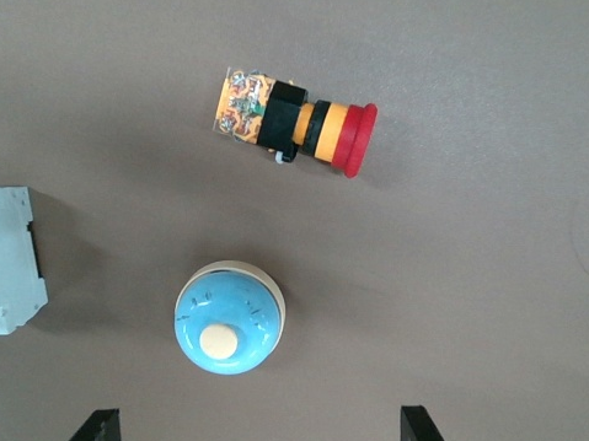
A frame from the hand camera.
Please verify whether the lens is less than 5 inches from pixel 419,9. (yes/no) no
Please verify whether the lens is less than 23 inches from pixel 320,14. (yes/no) yes
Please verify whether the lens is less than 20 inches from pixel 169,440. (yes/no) yes
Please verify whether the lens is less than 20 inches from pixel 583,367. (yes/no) yes
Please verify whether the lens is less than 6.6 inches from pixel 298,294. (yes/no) no
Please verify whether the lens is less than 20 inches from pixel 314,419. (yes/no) yes
